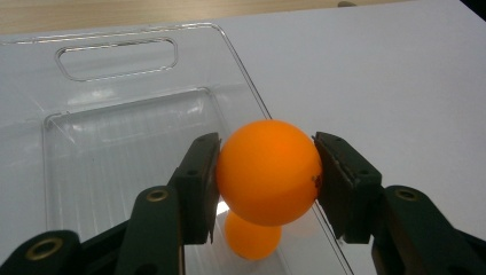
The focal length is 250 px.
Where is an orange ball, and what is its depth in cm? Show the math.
Position in the image: (268, 169)
Endpoints: (268, 120), (268, 225)
Size in pixels = 225 − 120 = 105 px
Physical size ≈ 3.6 cm
Depth = focal length × physical size ÷ size in pixels = 250 × 3.6 ÷ 105 = 8.6 cm
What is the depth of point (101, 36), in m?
0.172
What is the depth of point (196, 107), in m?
0.250
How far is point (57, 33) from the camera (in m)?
0.270
